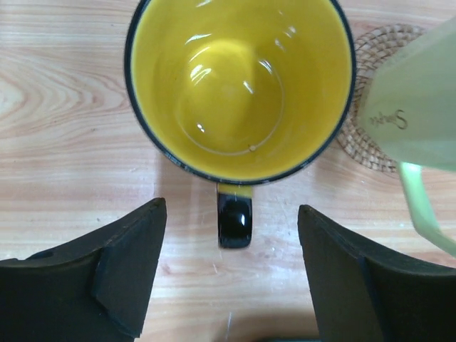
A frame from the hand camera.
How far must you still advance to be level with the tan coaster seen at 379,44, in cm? 12.1
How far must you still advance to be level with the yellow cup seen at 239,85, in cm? 7.9
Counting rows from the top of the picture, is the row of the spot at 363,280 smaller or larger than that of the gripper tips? Larger
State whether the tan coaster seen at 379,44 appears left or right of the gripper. right
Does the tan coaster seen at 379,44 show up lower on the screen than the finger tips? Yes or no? No
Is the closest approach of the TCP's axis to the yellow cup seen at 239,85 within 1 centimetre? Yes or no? No
